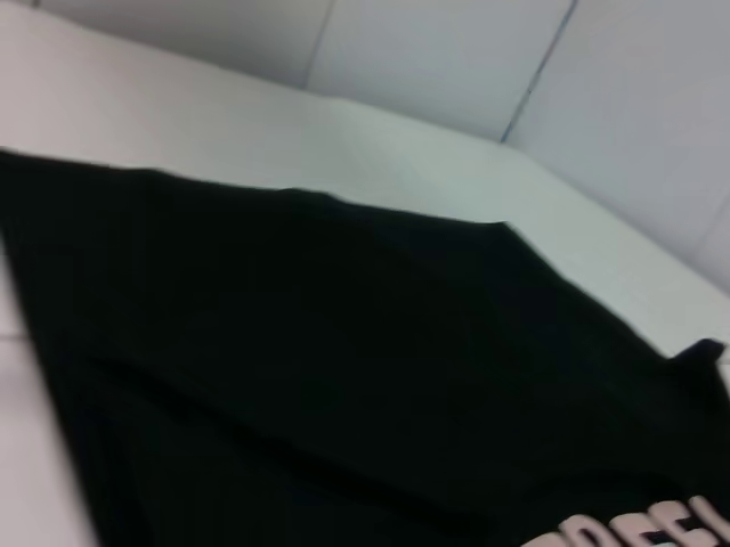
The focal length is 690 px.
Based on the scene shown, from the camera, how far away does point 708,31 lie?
97.3cm

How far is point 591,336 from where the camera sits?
1.857 ft

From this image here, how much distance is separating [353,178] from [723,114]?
583 mm

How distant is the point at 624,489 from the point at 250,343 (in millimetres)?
224

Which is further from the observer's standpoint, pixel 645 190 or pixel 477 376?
pixel 645 190

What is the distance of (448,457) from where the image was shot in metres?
0.352

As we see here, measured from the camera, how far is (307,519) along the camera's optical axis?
27.8cm

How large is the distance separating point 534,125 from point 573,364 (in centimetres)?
76.4

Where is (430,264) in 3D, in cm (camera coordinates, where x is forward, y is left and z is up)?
(57.1, -6.0, 1.0)

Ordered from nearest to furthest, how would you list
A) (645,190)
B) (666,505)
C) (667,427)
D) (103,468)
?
(103,468) → (666,505) → (667,427) → (645,190)

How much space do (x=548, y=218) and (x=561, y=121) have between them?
34.5 cm

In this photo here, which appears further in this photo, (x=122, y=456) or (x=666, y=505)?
(x=666, y=505)

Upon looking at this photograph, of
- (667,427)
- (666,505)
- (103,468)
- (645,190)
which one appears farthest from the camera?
(645,190)

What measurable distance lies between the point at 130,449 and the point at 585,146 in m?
1.001

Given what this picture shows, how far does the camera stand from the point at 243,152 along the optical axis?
24.67 inches

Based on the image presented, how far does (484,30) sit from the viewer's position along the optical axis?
3.557 feet

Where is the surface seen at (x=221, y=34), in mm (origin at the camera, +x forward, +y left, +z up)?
(907, 176, 315)

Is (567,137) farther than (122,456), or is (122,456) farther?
(567,137)

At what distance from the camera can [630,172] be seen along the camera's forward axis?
106.2 cm

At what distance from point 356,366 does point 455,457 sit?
0.246 ft

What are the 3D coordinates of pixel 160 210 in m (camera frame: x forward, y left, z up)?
(0.459, 0.130, 0.044)

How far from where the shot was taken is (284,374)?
1.163 feet

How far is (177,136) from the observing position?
1.949 ft
